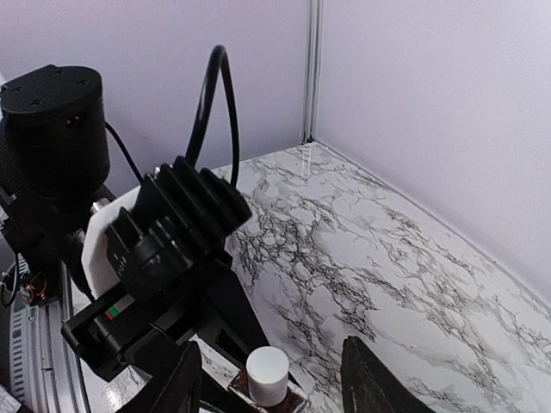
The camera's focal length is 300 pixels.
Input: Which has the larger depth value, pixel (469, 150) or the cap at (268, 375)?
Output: pixel (469, 150)
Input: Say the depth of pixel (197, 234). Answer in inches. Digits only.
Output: 2.6
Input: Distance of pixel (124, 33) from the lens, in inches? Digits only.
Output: 20.1
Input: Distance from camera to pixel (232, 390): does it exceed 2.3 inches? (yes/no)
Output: yes
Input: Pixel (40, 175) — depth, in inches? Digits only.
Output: 4.7
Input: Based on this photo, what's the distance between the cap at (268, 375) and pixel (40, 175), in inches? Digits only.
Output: 5.5
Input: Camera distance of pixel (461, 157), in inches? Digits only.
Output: 20.2
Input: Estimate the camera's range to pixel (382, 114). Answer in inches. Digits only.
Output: 26.2
